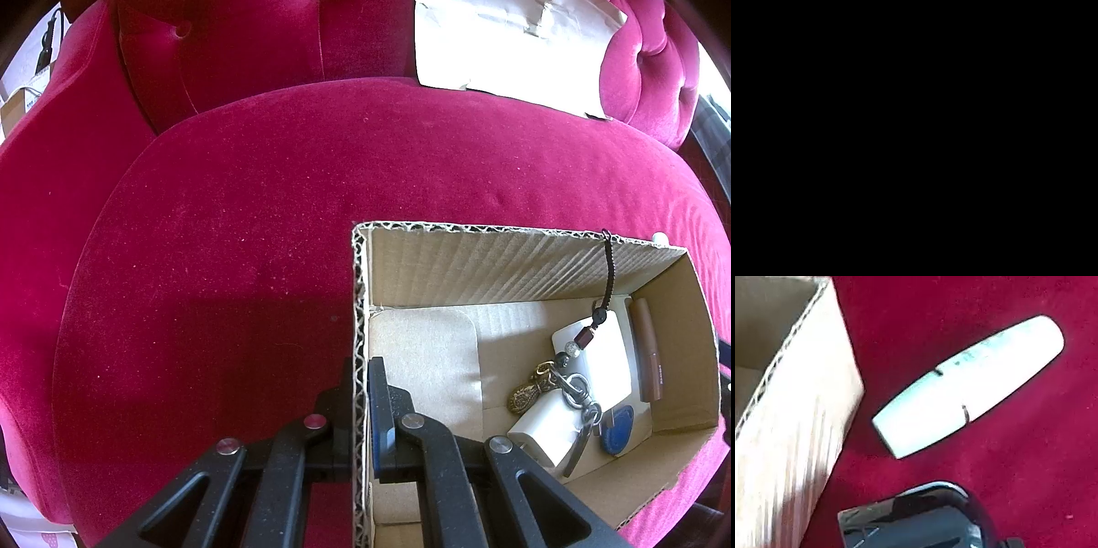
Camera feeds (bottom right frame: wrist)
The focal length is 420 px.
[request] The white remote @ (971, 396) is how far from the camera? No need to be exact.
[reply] 0.16 m
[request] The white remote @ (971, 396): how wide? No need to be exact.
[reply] 0.03 m
